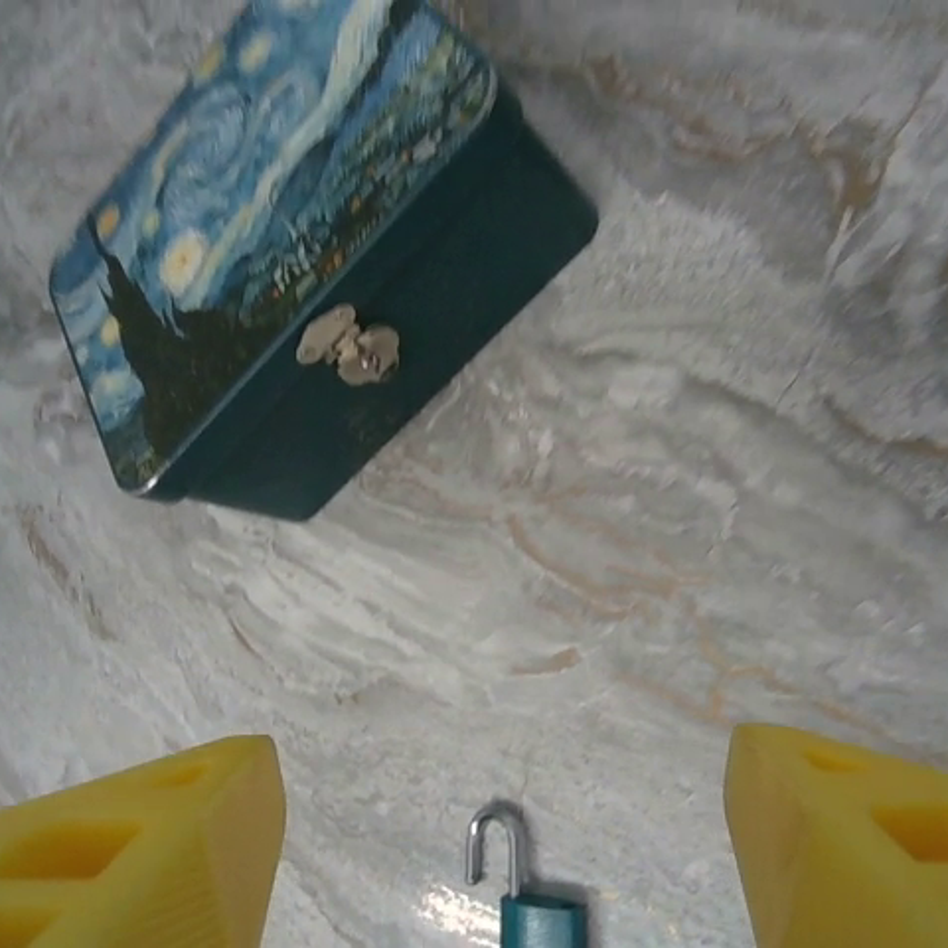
Estimate how much forward motion is left before the fingertips draw even with the shackle @ 492,840. I need it in mm. -> 98
What's the left-right and up-down distance between where the gripper is pointing and the shackle @ 492,840 (mm)? Positive means right and up. -> (-1, -133)
